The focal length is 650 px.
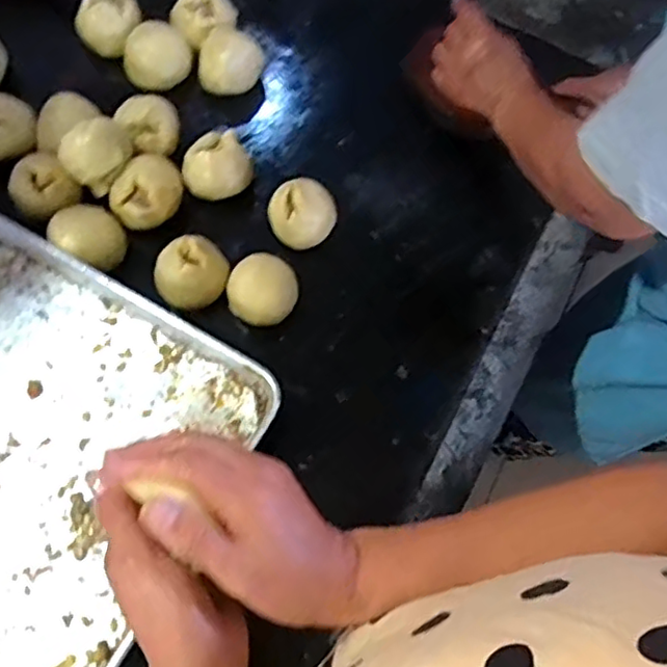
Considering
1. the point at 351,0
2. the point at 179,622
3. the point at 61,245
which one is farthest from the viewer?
the point at 351,0

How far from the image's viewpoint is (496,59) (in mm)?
708

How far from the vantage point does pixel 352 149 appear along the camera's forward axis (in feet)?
2.568

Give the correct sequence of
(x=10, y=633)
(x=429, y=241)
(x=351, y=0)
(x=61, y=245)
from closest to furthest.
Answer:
(x=10, y=633)
(x=61, y=245)
(x=429, y=241)
(x=351, y=0)

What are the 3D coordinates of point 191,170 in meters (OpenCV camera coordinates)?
(-0.155, -0.178, 0.714)

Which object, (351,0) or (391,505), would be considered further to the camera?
(351,0)

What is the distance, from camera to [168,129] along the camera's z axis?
74.5cm

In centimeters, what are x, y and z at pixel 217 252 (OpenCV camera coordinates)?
(-12.1, -8.4, 68.3)

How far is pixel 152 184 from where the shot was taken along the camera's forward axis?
702mm

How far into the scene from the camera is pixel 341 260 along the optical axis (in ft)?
2.385

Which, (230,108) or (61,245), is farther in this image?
(230,108)

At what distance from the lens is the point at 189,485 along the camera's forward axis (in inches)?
13.32

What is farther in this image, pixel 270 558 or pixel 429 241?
pixel 429 241

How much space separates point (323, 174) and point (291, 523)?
512 millimetres

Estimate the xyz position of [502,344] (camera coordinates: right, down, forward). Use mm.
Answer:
(187, 12, 728)

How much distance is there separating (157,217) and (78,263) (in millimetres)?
99

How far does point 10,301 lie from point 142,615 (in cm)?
46.5

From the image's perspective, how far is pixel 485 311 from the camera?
0.735 metres

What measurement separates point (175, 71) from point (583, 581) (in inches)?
29.09

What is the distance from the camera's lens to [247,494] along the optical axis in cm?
33.5

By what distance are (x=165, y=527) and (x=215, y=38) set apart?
634 millimetres

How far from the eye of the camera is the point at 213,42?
776 millimetres

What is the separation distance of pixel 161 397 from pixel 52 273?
0.603ft
